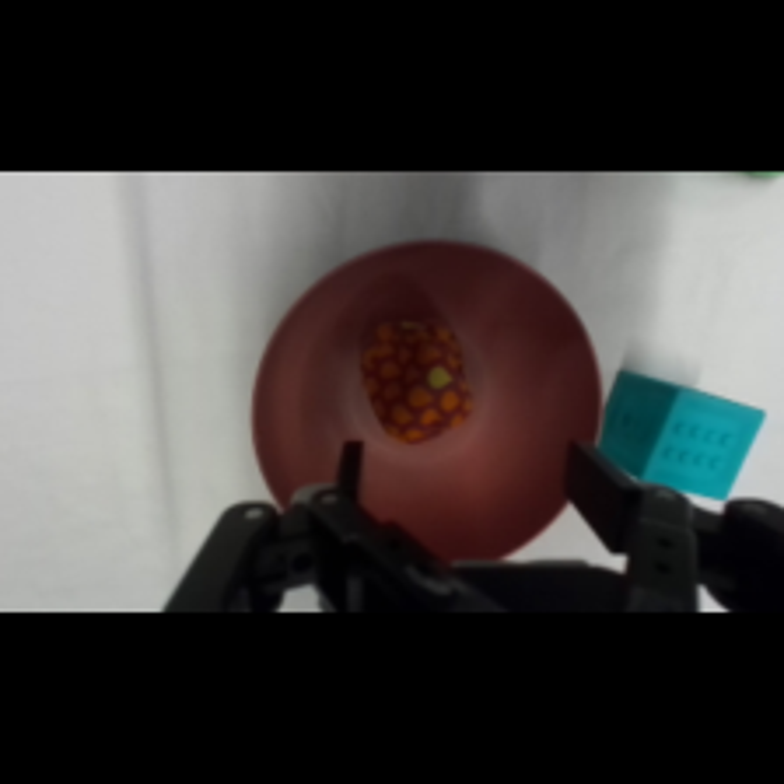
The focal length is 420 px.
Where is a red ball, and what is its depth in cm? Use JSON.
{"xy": [418, 379], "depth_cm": 24.1}
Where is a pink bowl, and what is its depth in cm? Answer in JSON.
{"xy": [316, 351], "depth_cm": 23.8}
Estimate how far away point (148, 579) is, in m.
0.284
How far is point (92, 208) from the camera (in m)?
0.231
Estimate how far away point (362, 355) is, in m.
0.253
